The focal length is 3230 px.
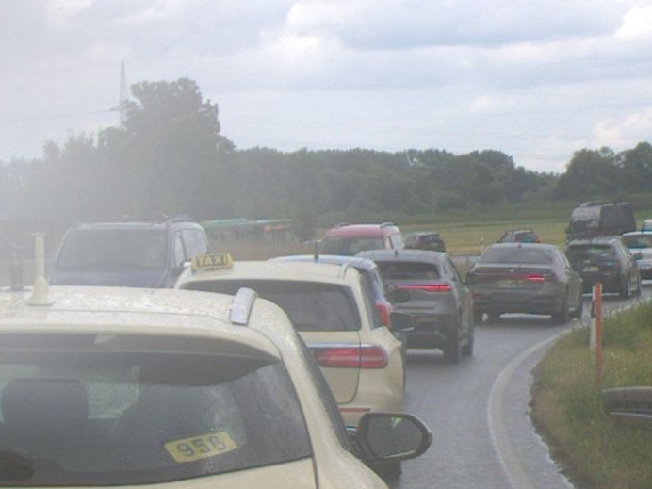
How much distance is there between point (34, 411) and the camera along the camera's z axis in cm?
703

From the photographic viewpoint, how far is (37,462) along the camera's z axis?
6817 mm

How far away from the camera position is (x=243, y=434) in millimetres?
6998

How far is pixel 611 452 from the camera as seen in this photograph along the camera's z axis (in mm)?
23297

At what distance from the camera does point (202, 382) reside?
6.81 m

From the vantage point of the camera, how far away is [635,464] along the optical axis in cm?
2239

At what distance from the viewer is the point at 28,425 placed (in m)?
7.28

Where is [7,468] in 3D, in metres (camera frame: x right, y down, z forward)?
(-0.71, 0.50, 7.18)

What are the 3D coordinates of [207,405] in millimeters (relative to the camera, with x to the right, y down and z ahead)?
(-259, 351, 7081)

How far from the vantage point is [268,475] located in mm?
6651

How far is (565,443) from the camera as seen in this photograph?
26005 millimetres
